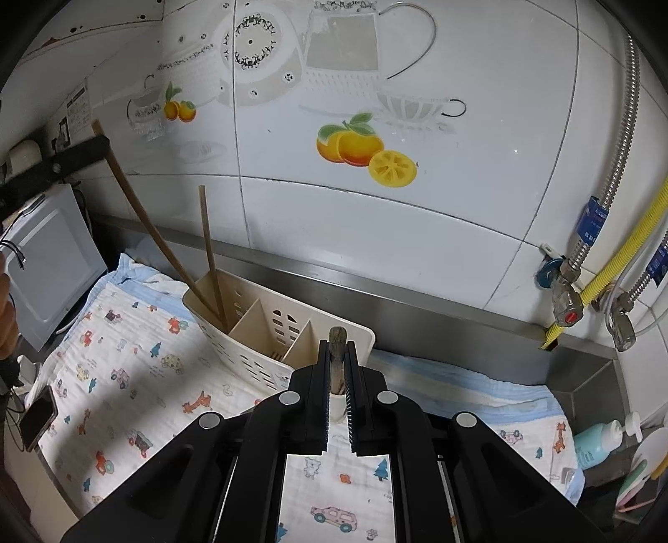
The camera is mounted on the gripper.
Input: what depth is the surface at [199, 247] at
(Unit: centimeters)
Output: The camera is 35.1 cm from the surface at [199, 247].
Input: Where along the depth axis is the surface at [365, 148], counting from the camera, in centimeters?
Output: Estimated at 21.6 cm.
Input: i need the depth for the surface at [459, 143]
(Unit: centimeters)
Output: Close to 18.2 cm.
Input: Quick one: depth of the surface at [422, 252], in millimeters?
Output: The surface at [422, 252] sits about 273 mm away.
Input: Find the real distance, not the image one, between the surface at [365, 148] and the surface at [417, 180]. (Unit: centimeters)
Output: They're about 5.8 cm apart.
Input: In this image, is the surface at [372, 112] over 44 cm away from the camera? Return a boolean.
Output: false
